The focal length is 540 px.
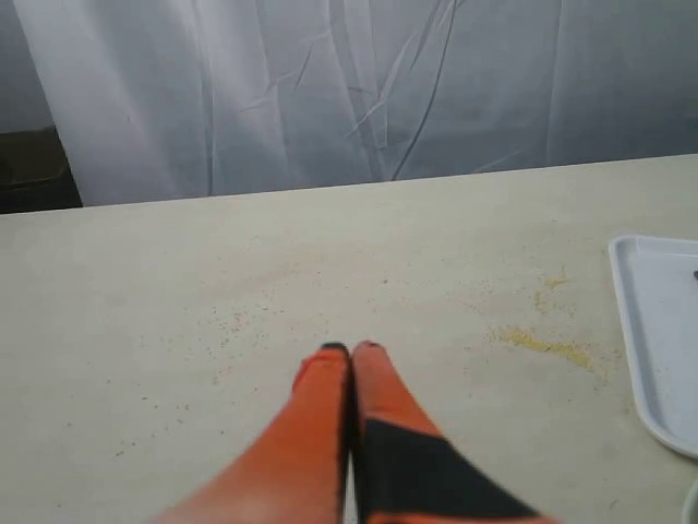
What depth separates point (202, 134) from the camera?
2.428ft

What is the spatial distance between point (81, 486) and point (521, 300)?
0.34 m

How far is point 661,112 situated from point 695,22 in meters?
0.12

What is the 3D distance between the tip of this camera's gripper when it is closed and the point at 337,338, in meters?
0.31

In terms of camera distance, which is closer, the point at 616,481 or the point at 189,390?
the point at 616,481

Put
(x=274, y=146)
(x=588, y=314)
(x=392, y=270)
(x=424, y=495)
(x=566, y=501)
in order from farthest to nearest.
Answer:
(x=274, y=146) > (x=392, y=270) > (x=588, y=314) > (x=566, y=501) > (x=424, y=495)

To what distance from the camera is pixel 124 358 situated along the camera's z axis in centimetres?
42.1

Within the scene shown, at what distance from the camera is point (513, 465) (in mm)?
313

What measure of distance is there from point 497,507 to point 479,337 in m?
0.36

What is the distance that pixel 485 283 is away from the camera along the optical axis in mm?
477

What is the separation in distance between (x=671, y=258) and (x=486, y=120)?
36.3 centimetres

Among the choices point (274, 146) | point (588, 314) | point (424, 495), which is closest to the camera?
point (424, 495)

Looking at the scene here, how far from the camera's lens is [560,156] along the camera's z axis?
0.81 metres

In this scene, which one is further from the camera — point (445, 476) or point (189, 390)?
point (189, 390)

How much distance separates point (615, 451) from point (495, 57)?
0.57m

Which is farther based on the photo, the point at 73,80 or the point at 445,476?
the point at 73,80

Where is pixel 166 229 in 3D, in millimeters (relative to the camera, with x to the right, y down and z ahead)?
(-205, -9, 609)

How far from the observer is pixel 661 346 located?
389mm

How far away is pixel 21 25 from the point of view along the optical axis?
0.65 metres

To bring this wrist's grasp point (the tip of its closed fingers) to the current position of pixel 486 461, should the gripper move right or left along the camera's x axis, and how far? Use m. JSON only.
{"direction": "right", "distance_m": 0.080}

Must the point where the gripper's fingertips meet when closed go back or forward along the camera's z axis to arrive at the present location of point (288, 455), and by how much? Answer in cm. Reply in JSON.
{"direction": "back", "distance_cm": 4.6}

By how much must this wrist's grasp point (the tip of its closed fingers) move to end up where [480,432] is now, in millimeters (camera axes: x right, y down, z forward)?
(81, 89, 215)

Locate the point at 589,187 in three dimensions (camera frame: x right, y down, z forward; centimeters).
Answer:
(28.5, -5.9, 63.6)

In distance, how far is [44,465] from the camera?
0.34 meters

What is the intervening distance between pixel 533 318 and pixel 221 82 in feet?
1.65

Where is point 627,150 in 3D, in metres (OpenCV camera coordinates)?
(0.417, -0.130, 0.807)

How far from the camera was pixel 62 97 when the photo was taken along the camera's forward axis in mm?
682
